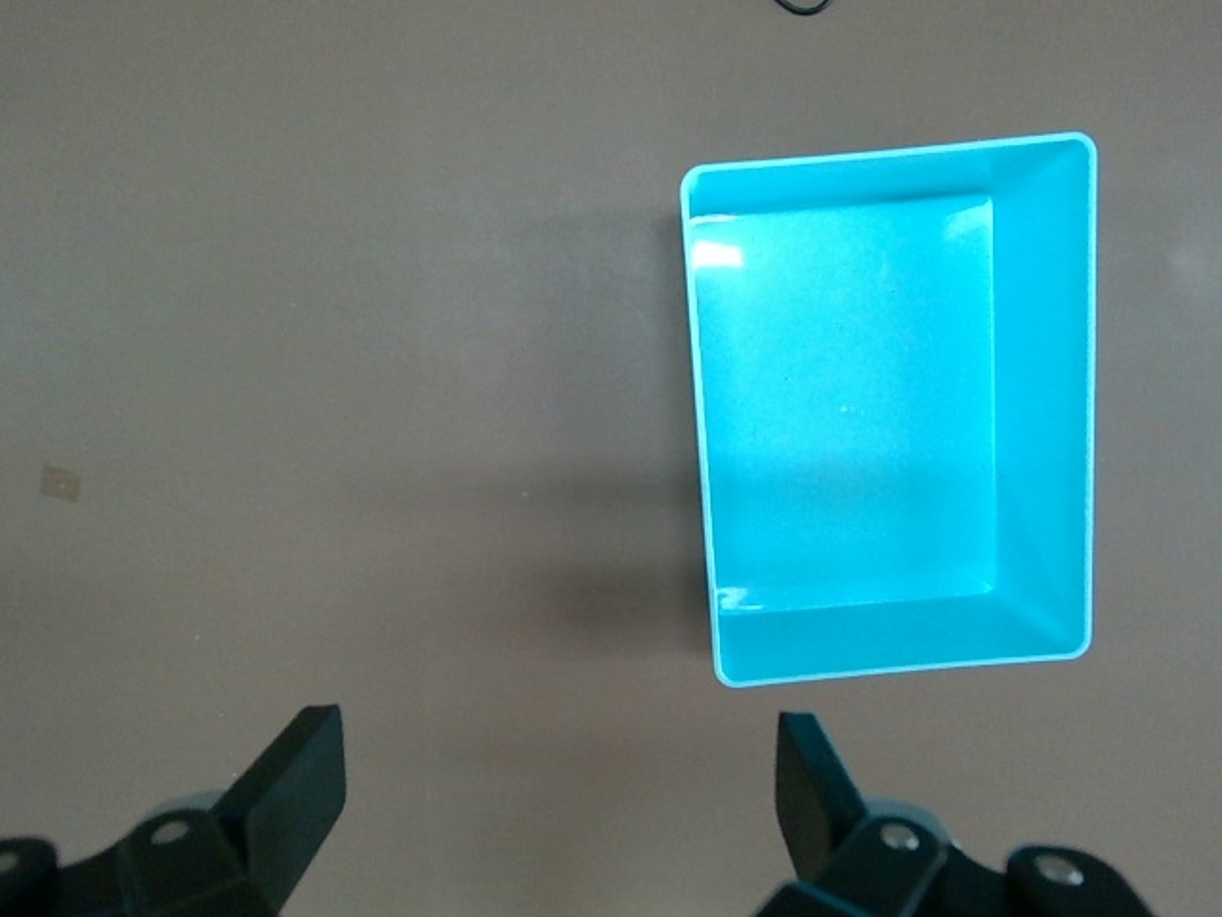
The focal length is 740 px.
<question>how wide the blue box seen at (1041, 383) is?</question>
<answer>9.9in</answer>
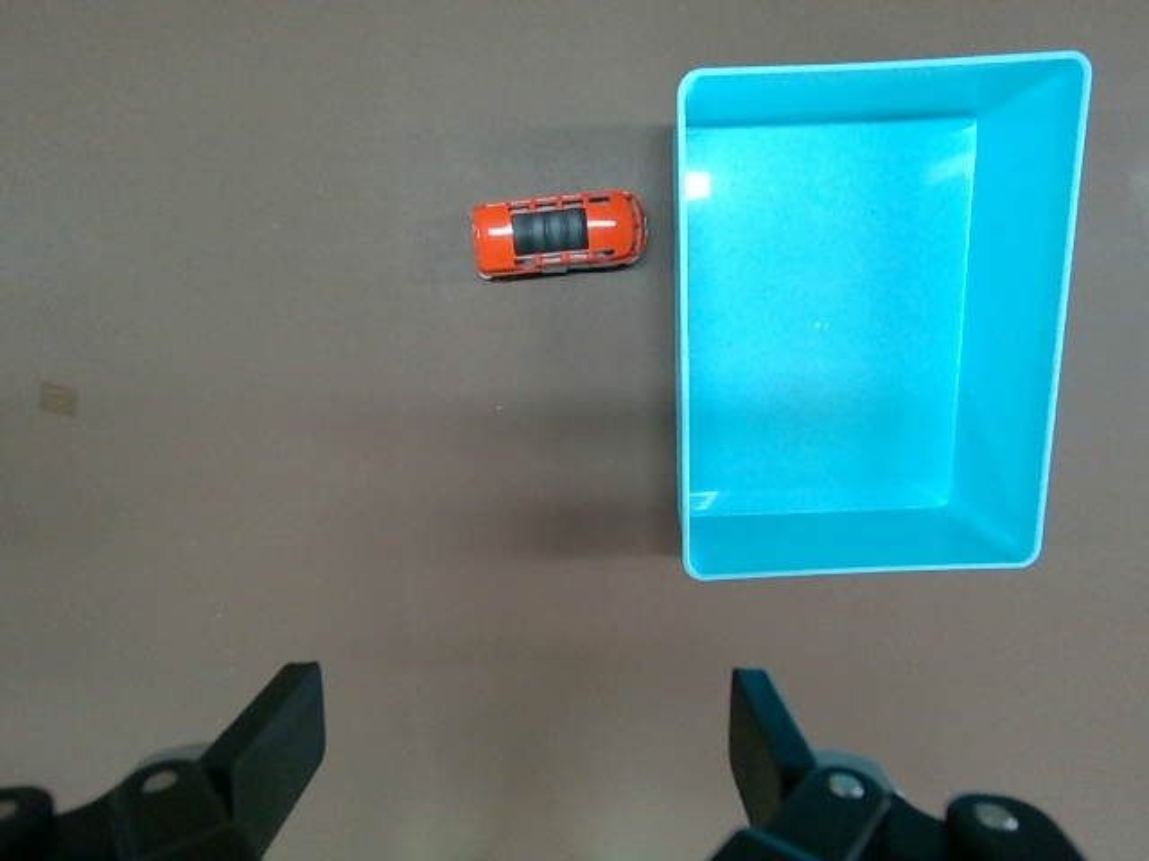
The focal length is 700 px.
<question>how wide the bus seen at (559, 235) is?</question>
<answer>1.9in</answer>
